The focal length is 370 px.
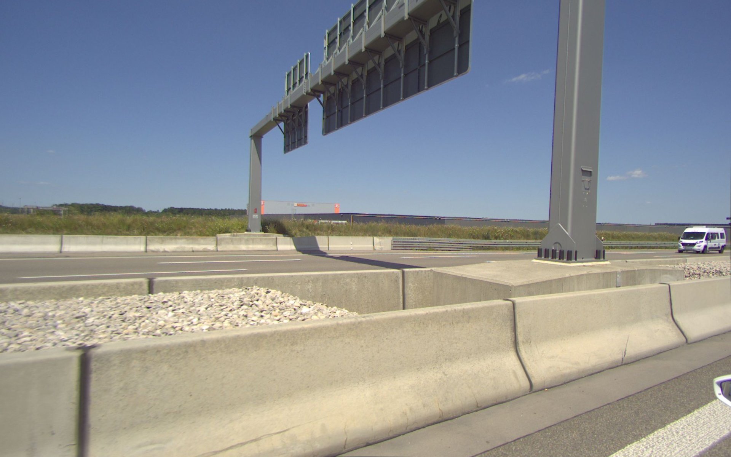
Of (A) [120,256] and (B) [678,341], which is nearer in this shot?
(B) [678,341]

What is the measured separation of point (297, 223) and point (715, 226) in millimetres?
41403

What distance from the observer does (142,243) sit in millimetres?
19895

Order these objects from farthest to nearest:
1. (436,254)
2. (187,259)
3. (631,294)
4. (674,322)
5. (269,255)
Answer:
(436,254) > (269,255) > (187,259) > (674,322) > (631,294)

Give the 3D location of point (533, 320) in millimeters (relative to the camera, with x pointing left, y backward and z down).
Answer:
(-1762, -3999, 913)

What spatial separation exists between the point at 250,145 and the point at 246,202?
363 cm

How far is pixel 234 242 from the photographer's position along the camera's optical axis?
72.8ft

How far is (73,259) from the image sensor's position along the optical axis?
14.3 m

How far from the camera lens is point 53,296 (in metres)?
3.72

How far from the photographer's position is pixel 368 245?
26606mm

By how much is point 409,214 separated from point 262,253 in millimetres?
61709

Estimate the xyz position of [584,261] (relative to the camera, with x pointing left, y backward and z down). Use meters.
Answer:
(-3.48, -6.02, 0.47)

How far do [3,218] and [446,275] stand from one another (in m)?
24.6

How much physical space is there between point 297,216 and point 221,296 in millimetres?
24901

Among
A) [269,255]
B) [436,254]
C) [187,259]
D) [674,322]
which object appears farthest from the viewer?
[436,254]

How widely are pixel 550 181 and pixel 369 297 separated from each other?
3512 mm

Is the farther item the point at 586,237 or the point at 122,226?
the point at 122,226

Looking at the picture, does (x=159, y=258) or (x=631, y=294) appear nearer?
(x=631, y=294)

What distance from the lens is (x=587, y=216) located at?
6.26 meters

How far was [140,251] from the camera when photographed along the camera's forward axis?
18.9 m

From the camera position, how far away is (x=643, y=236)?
49750 mm

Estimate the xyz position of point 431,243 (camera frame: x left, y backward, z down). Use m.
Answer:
(-4.91, -29.21, 0.90)

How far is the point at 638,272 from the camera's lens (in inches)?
243
